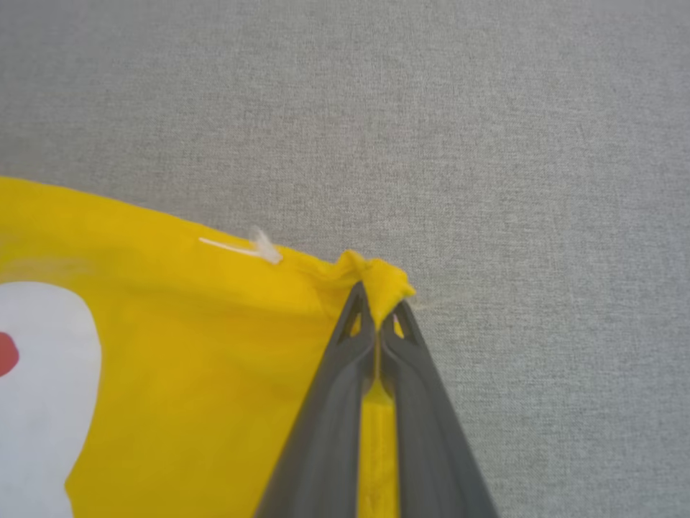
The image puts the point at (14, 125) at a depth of 19.3 centimetres.
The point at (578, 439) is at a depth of 14.8 centimetres.
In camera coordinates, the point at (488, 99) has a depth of 19.2 centimetres.
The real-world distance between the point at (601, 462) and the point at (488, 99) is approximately 18.6 centimetres.
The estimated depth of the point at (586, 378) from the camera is 15.3 centimetres.
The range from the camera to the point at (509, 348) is 15.7 centimetres.
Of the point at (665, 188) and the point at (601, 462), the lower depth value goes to the point at (601, 462).
